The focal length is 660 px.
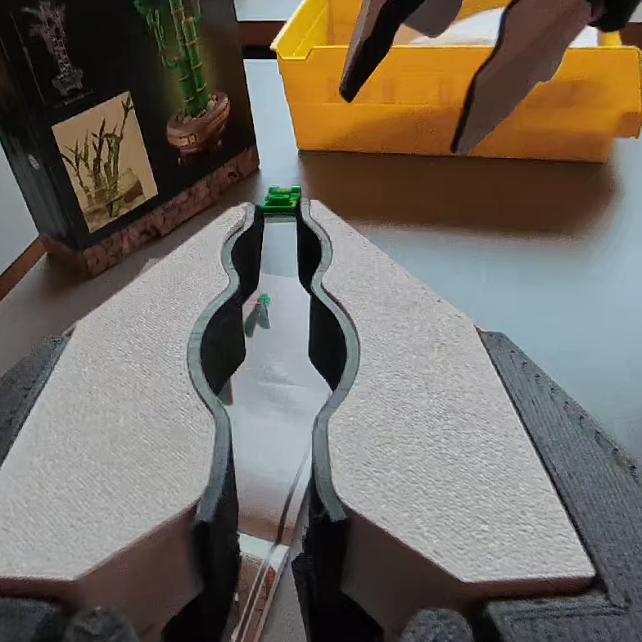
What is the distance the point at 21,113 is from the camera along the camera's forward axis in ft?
1.29

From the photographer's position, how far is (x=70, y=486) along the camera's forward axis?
7.4 cm

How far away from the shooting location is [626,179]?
53.4cm

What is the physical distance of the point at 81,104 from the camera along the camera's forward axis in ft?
1.37

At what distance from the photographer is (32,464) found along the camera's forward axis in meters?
0.08

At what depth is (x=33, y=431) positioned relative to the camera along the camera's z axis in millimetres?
80

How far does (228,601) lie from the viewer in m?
0.30

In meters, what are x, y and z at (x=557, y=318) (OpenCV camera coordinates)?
(0.146, -0.005, 0.426)

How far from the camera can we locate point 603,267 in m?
0.46

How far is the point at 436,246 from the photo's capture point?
48.9cm
